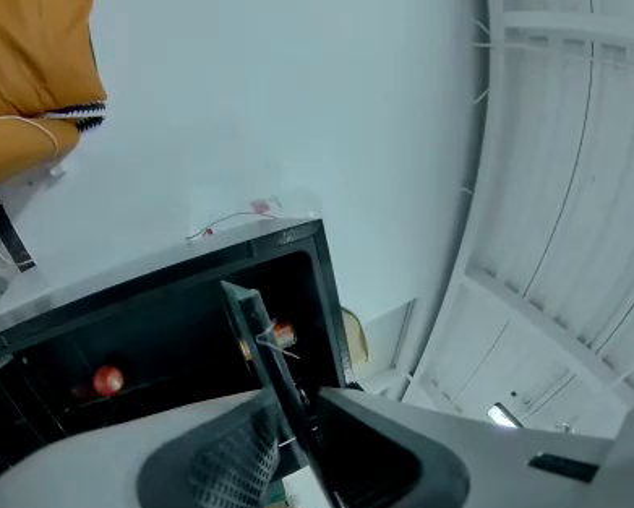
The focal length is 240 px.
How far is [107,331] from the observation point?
46.5cm

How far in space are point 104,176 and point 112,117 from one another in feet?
0.676

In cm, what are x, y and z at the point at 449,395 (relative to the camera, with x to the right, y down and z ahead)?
(180.9, 184.7, 277.3)

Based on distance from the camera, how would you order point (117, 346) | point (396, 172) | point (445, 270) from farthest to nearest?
1. point (445, 270)
2. point (396, 172)
3. point (117, 346)

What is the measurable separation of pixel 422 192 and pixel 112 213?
165.1 cm

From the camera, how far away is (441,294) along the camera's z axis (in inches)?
94.37

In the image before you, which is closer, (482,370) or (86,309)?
(86,309)

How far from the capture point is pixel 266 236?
0.319m

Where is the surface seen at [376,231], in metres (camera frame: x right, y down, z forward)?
(0.362, -0.139, 1.463)

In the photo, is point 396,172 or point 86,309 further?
point 396,172

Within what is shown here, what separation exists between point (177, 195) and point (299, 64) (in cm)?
70.2

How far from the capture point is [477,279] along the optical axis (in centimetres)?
192.9

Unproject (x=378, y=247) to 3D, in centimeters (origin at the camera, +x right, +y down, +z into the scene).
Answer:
(39.1, -4.3, 153.7)

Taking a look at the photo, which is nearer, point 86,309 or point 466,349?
point 86,309

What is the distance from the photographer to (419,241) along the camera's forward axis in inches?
68.36

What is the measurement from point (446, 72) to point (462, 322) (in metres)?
2.258

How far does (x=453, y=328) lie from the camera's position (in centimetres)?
250.8

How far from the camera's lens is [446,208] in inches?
68.28

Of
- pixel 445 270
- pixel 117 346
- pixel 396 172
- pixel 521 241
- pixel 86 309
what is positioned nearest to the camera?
pixel 86 309

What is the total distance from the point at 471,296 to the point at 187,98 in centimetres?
262.2

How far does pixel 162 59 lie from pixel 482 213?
2126 millimetres

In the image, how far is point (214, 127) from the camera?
0.805m

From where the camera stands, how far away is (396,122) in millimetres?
1185
